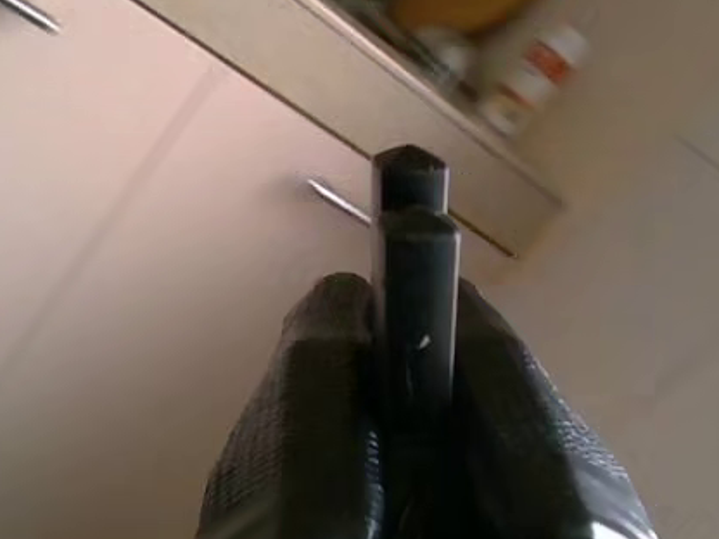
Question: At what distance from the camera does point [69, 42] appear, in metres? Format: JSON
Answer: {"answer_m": 0.492}

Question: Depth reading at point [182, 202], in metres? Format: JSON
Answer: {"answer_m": 0.625}

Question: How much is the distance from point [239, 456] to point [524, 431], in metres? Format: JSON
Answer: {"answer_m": 0.025}

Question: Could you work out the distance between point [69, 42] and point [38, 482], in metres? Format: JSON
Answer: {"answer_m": 0.519}

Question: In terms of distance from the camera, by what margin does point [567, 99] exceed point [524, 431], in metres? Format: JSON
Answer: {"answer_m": 0.780}

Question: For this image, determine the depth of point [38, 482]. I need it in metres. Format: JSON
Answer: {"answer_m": 0.777}

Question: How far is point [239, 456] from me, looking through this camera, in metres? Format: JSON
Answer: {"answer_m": 0.063}

